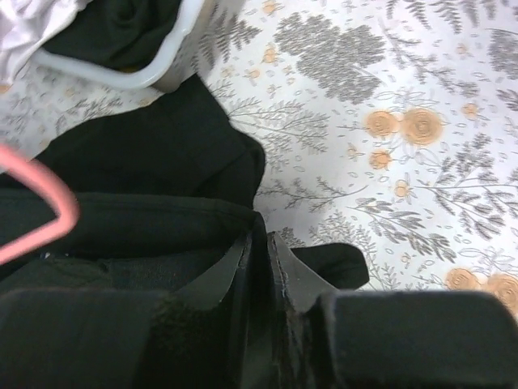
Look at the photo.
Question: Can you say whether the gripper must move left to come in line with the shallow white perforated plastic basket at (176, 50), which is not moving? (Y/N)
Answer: Y

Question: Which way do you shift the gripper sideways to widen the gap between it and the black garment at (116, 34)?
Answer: right

